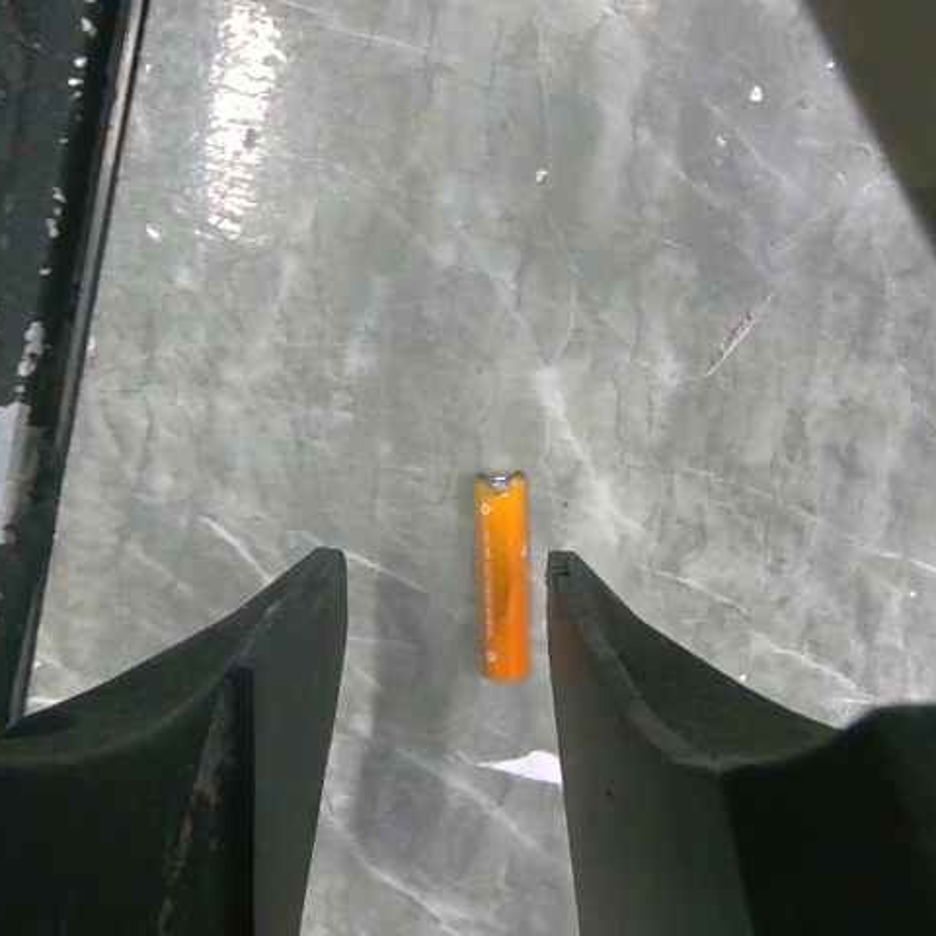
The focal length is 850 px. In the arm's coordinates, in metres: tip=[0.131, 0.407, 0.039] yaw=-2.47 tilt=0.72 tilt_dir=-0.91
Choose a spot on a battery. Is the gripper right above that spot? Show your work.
Battery: pixel (502, 488)
Where the gripper would land: (446, 532)
Gap right in the image ≈ 0.012 m
Gap up in the image ≈ 0.011 m
Image right, in the arm's axes = (cos(yaw), sin(yaw)) = (cos(-2.47), sin(-2.47)) = (-0.783, -0.622)
Image up, in the arm's axes = (-sin(yaw), cos(yaw)) = (0.622, -0.783)
Move = gap right × image right + gap up × image up = 0.012 × (-0.783, -0.622) + 0.011 × (0.622, -0.783) = (-0.003, -0.016) m
Target = tip + move = (0.131, 0.407) + (-0.003, -0.016) = (0.128, 0.391) m
Distance to move = √((-0.003)² + (-0.016)²) = 0.016 m
Lined up (within 0.02 m)? 0.016 < 0.02, so yes
